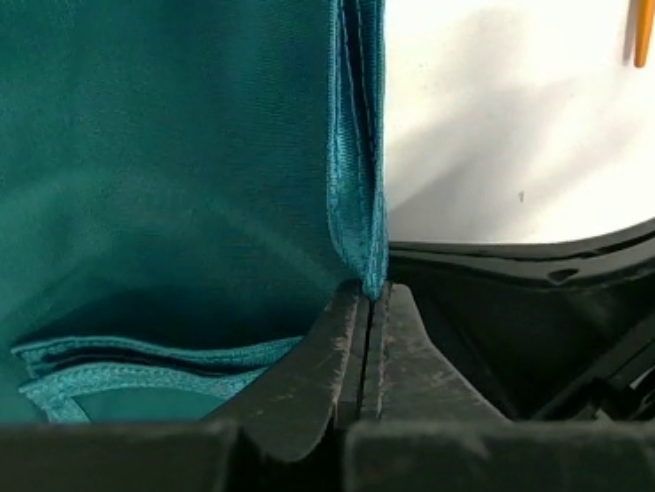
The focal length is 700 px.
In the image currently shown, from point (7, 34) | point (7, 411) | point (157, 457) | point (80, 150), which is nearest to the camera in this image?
point (157, 457)

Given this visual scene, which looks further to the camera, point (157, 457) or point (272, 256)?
point (272, 256)

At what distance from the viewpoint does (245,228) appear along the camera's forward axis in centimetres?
19.7

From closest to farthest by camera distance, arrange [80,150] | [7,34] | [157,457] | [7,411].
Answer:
[157,457] < [7,34] < [80,150] < [7,411]

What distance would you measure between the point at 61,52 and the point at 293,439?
4.88 inches

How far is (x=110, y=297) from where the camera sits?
0.195 m

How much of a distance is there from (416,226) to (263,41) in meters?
0.100

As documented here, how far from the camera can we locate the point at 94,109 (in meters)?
0.170

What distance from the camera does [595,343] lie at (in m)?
0.181

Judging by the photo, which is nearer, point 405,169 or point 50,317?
point 50,317

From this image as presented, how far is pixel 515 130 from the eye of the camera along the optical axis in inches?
10.00

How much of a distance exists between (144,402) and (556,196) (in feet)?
0.593

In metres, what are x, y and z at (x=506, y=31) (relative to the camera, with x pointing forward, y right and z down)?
(0.229, 0.061, -0.073)

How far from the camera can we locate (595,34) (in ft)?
0.833

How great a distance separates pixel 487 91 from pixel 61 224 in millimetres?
143

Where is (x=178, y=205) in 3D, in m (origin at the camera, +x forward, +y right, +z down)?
(0.189, -0.039, -0.011)

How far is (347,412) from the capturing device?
0.265 ft

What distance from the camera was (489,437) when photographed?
3.3cm

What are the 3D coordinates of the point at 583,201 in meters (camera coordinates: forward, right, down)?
(0.299, 0.114, -0.020)

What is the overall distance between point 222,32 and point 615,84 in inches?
6.95

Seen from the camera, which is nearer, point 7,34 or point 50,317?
point 7,34

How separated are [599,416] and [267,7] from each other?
5.18 inches

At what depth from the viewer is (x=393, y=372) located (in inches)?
3.69
